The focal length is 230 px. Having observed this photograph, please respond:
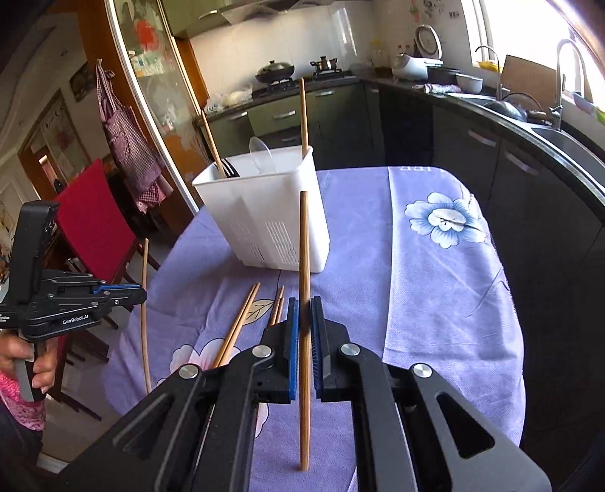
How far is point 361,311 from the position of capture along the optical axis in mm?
262

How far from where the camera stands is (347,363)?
7.6cm

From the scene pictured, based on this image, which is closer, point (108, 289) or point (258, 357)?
point (258, 357)

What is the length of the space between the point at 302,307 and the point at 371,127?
1.841 meters

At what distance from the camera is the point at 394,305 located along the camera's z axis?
25.5 centimetres

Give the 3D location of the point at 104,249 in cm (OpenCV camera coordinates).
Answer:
(-107.0, 0.0, 94.1)

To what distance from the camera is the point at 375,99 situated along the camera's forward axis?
4.160 ft

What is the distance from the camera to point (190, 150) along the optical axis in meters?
1.383

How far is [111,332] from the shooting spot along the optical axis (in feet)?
4.160

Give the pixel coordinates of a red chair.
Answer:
(90,226)

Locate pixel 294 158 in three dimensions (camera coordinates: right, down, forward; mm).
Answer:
(-7, -104, 253)

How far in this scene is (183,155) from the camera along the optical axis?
1.272 metres

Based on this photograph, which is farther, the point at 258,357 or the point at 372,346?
the point at 372,346

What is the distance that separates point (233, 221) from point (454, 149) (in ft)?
2.891

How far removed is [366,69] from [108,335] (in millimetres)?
3164

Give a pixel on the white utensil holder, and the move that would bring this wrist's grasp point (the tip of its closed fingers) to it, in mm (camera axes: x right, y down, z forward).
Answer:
(264, 211), offset (-41, -78, 122)

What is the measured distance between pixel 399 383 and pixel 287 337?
0.048 meters

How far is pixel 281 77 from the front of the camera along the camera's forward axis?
1.449 m

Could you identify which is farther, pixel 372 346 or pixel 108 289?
pixel 372 346

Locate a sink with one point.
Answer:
[557,135]
